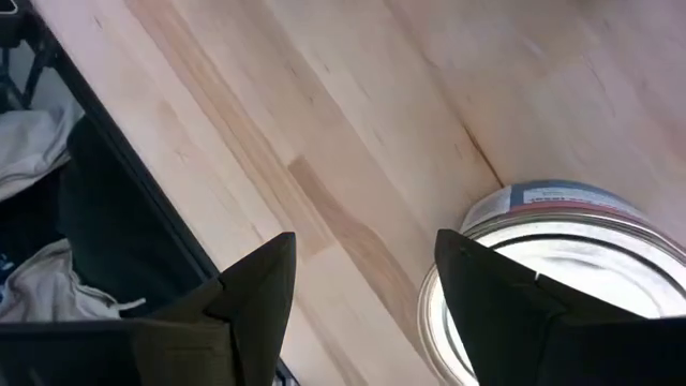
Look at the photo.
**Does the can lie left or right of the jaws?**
Right

